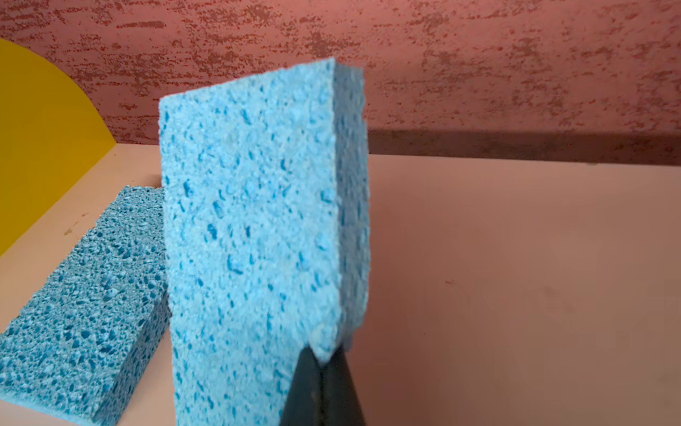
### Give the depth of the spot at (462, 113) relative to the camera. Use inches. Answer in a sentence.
The distance from the camera to the spot at (462, 113) is 13.8 in.

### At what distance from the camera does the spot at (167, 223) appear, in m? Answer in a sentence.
The z-distance from the camera to the spot at (167, 223) is 0.110 m.

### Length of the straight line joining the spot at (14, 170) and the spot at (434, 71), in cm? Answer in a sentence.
The 3D distance between the spot at (14, 170) and the spot at (434, 71) comes to 33.7 cm.

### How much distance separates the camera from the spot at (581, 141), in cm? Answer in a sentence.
Looking through the camera, the spot at (581, 141) is about 34.9 cm away.

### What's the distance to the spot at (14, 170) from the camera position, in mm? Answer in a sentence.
Relative to the camera, the spot at (14, 170) sits at a depth of 230 mm.

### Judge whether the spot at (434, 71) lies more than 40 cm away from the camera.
No.

